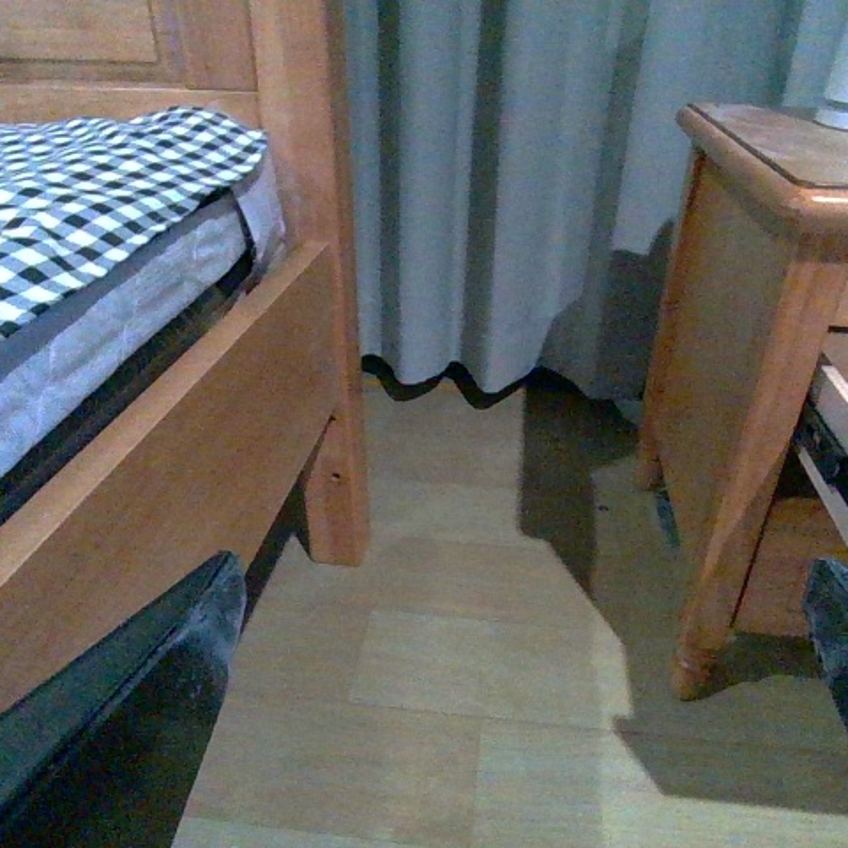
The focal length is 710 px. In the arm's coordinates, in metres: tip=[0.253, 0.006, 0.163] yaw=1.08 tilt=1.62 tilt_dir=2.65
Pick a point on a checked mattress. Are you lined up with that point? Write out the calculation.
Checked mattress: pixel (55, 196)
Where the gripper would land if lowered vertically: below the picture
Gap right in the picture ≈ -0.217 m
Gap up in the picture ≈ 0.301 m
Picture right, in the arm's axes = (cos(yaw), sin(yaw)) = (cos(1.08), sin(1.08)) = (0.471, 0.882)
Picture up, in the arm's axes = (-sin(yaw), cos(yaw)) = (-0.882, 0.471)
Move = gap right * picture right + gap up * picture up = -0.217 * (0.471, 0.882) + 0.301 * (-0.882, 0.471) = (-0.368, -0.050) m
Goal = tip + move = (0.253, 0.006) + (-0.368, -0.050) = (-0.115, -0.044) m
Distance to move = sqrt((-0.368)^2 + (-0.050)^2) = 0.371 m
Lined up (within 0.02 m)? 0.371 >= 0.02, so no
